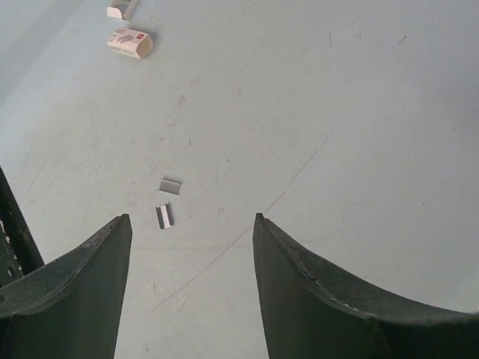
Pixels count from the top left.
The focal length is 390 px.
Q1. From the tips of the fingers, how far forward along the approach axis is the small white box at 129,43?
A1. ~14.0 in.

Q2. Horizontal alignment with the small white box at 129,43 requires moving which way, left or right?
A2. Left.

